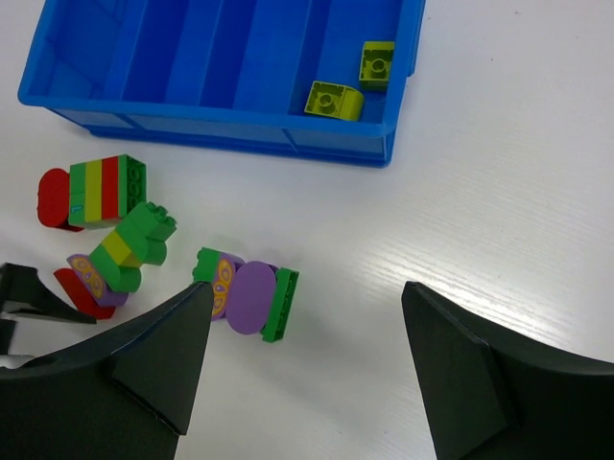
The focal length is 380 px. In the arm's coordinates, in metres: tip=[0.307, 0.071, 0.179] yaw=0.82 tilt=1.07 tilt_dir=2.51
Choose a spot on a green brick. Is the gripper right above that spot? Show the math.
Green brick: pixel (273, 331)
Where the gripper would land: (357, 301)
Gap right in the image ≈ -0.067 m
Gap up in the image ≈ -0.024 m
Image right, in the arm's axes = (cos(yaw), sin(yaw)) = (cos(0.82), sin(0.82)) = (0.682, 0.731)
Image up, in the arm's axes = (-sin(yaw), cos(yaw)) = (-0.731, 0.682)
Move = gap right × image right + gap up × image up = -0.067 × (0.682, 0.731) + (-0.024) × (-0.731, 0.682) = (-0.028, -0.065) m
Goal = tip + move = (0.307, 0.071) + (-0.028, -0.065) = (0.279, 0.006) m
Distance to move = √((-0.028)² + (-0.065)²) = 0.071 m
Lined up (within 0.02 m)? 0.071 ≥ 0.02, so no
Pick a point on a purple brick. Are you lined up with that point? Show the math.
Purple brick: pixel (106, 297)
Where the gripper would land: (357, 301)
Gap right in the image ≈ -0.233 m
Gap up in the image ≈ 0.005 m
Image right, in the arm's axes = (cos(yaw), sin(yaw)) = (cos(0.82), sin(0.82)) = (0.682, 0.731)
Image up, in the arm's axes = (-sin(yaw), cos(yaw)) = (-0.731, 0.682)
Move = gap right × image right + gap up × image up = -0.233 × (0.682, 0.731) + 0.005 × (-0.731, 0.682) = (-0.163, -0.167) m
Goal = tip + move = (0.307, 0.071) + (-0.163, -0.167) = (0.144, -0.096) m
Distance to move = √((-0.163)² + (-0.167)²) = 0.233 m
Lined up (within 0.02 m)? 0.233 ≥ 0.02, so no
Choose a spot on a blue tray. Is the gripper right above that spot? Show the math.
Blue tray: pixel (193, 72)
Where the gripper would land: (357, 301)
Gap right in the image ≈ -0.166 m
Gap up in the image ≈ 0.243 m
Image right, in the arm's axes = (cos(yaw), sin(yaw)) = (cos(0.82), sin(0.82)) = (0.682, 0.731)
Image up, in the arm's axes = (-sin(yaw), cos(yaw)) = (-0.731, 0.682)
Move = gap right × image right + gap up × image up = -0.166 × (0.682, 0.731) + 0.243 × (-0.731, 0.682) = (-0.291, 0.044) m
Goal = tip + move = (0.307, 0.071) + (-0.291, 0.044) = (0.016, 0.115) m
Distance to move = √((-0.291)² + 0.044²) = 0.294 m
Lined up (within 0.02 m)? 0.294 ≥ 0.02, so no
